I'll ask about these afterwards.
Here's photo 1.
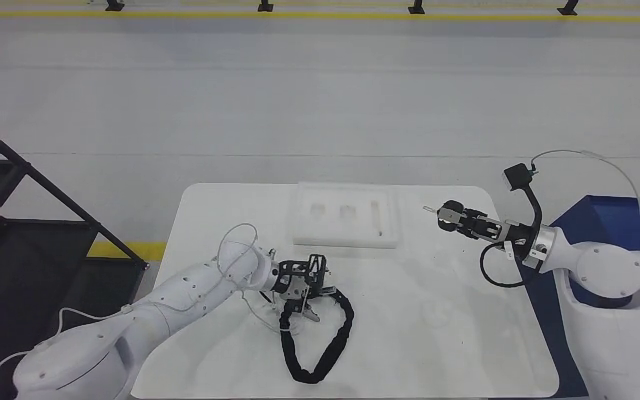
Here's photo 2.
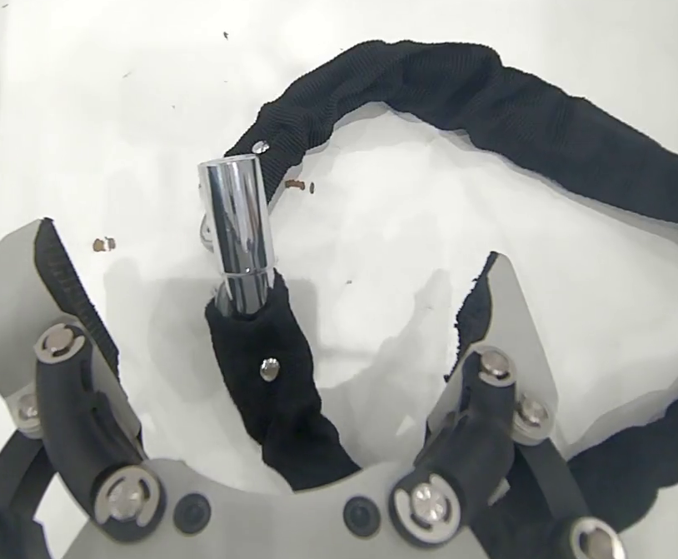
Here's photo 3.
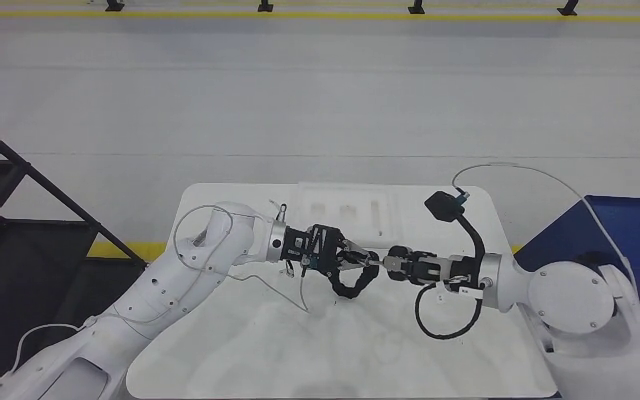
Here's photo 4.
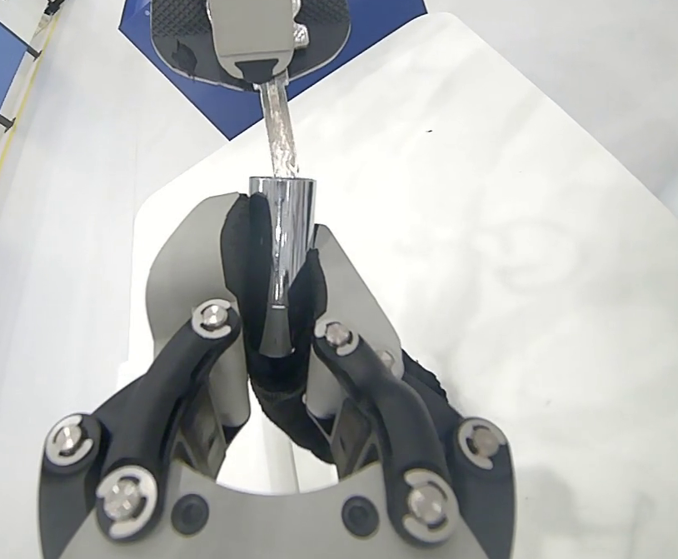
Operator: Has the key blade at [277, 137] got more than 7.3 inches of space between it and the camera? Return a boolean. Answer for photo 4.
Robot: false
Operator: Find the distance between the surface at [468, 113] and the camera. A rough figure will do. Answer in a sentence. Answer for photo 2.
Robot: From the lens, the surface at [468, 113] is about 6 inches away.
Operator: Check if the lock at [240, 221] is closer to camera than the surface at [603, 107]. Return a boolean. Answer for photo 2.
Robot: true
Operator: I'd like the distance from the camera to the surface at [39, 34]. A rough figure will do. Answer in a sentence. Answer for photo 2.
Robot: The surface at [39, 34] appears at a camera distance of 6 inches.
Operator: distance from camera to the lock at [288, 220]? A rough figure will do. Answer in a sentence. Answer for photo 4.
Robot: The estimated depth of the lock at [288, 220] from the camera is 4 inches.
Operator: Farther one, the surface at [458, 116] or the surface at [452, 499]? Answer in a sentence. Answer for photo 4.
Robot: Seen from the camera, of the surface at [458, 116] and the surface at [452, 499] the further one is the surface at [458, 116].
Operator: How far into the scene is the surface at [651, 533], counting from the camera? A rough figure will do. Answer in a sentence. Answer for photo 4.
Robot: The camera's distance to the surface at [651, 533] comes out to 11 inches.
